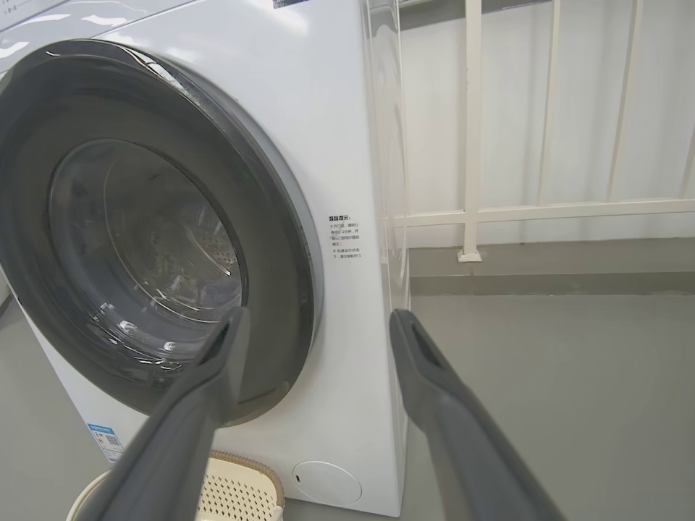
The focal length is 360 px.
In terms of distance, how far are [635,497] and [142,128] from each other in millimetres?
784

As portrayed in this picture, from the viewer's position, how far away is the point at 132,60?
0.27 metres

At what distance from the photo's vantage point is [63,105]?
1.002 feet

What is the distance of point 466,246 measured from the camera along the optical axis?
1086 mm

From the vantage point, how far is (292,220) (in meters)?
0.31

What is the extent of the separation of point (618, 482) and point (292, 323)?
0.56 metres

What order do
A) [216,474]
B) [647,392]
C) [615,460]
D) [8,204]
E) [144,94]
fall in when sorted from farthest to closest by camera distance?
[647,392], [615,460], [216,474], [8,204], [144,94]

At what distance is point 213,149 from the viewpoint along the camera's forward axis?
293mm

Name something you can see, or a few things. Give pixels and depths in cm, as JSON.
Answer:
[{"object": "white railing", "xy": [570, 210], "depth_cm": 101.2}]

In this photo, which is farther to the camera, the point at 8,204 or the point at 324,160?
the point at 8,204

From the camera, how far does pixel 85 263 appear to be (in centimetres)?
45.0

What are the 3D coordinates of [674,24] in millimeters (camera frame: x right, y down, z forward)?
(736, -532, 822)

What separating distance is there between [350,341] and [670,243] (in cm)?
114.8

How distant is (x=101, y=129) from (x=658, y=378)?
100.9 centimetres

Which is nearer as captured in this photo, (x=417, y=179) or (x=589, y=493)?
(x=589, y=493)

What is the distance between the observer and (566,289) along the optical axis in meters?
1.04

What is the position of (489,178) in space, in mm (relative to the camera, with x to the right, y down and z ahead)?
(394, -229, 1032)

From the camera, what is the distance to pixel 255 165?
0.29 metres
